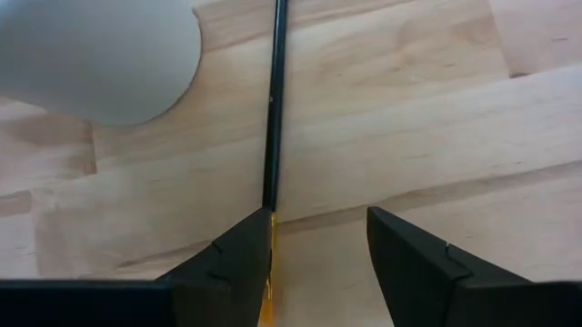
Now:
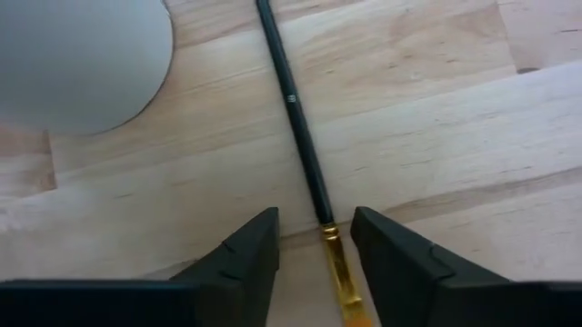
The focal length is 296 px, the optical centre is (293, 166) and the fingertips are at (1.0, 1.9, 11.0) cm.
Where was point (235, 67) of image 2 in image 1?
[256, 69]
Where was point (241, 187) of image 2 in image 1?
[258, 175]
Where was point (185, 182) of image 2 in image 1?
[210, 170]
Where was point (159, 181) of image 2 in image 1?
[186, 168]
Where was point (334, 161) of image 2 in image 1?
[341, 153]
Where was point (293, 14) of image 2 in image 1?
[307, 24]
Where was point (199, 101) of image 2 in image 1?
[224, 98]
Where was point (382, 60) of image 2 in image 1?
[387, 64]
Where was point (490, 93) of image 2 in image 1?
[484, 94]
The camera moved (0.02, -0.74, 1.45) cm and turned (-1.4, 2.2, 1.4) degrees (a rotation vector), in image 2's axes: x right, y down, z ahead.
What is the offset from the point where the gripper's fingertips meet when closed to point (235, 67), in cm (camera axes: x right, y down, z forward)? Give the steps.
Match in image 1: (256, 69)
Lens distortion: small
With the camera's turn undone = (256, 69) rotated by (1.4, -2.2, -1.4) degrees = (242, 61)
Parallax in x = 242 - 235 = 7 px, too small to triangulate
Depth ≈ 12.5 cm
Right of the camera = (x - centre x) · depth / focal length = (235 - 293) · 12.5 / 296 = -2.4 cm
Down from the camera = (y - centre y) · depth / focal length = (67 - 166) · 12.5 / 296 = -4.2 cm
Offset = (right, down, depth) - fingertips = (-2.4, -4.2, 12.5) - (1.0, 1.9, 11.0) = (-3.4, -6.1, 1.5) cm
Is that point where the fingertips would close? no
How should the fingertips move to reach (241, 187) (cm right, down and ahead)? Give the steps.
Match in image 1: (258, 175)
Lens distortion: small
With the camera's turn undone = (258, 175) rotated by (1.4, -2.2, -1.4) degrees = (247, 169)
Parallax in y = 169 - 187 = -18 px
Pixels from centre = 169 - 166 = 3 px
Depth = (focal length · move down - pixels from centre · move ahead) / parallax = (296 · (-0.74) - 3 · 1.45) / (-18) = (-219.04 - 4.35) / (-18) = -223.39 / (-18) = 12.4 cm
Right of the camera = (x - centre x) · depth / focal length = (241 - 293) · 12.4 / 296 = -2.2 cm
Down from the camera = (y - centre y) · depth / focal length = (187 - 166) · 12.4 / 296 = 0.9 cm
Offset = (right, down, depth) - fingertips = (-2.2, 0.9, 12.4) - (1.0, 1.9, 11.0) = (-3.2, -1.0, 1.4) cm
Is that point where the fingertips would close? no
